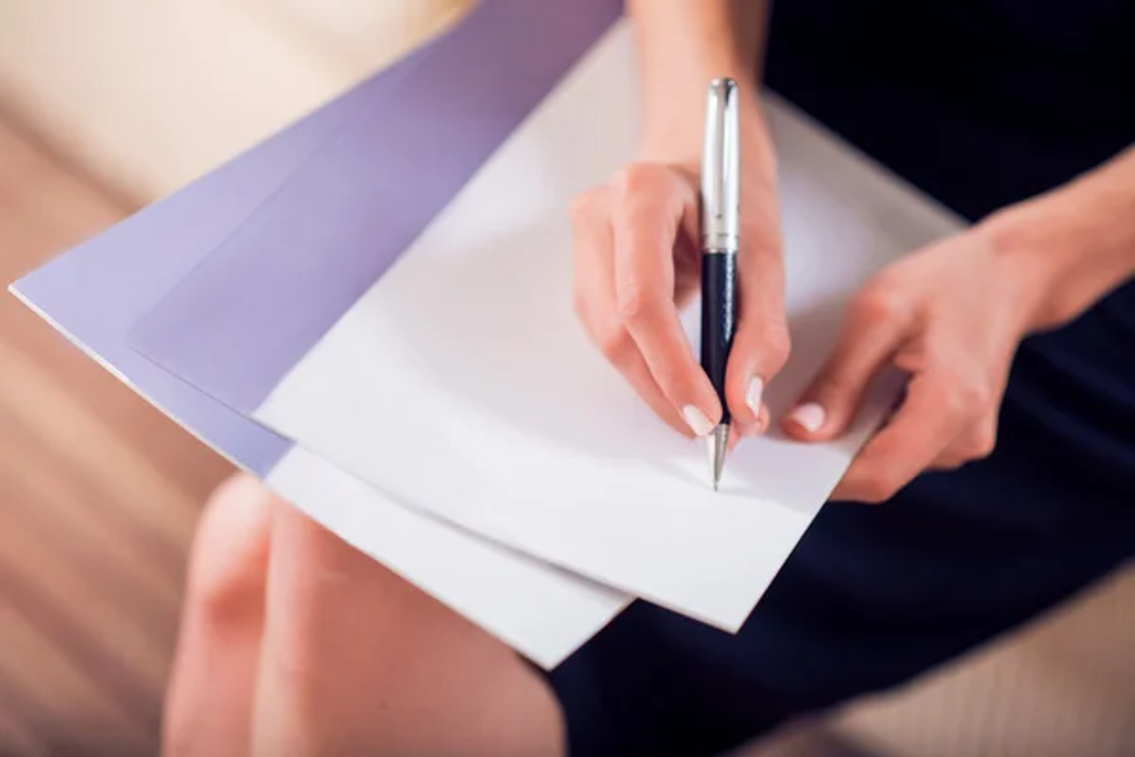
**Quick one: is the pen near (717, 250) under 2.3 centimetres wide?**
Yes

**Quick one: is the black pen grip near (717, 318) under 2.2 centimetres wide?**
Yes

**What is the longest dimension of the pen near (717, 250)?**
~13.4 centimetres

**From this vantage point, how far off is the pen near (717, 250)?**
~53.0 centimetres

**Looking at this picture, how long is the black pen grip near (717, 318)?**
~5.5 centimetres

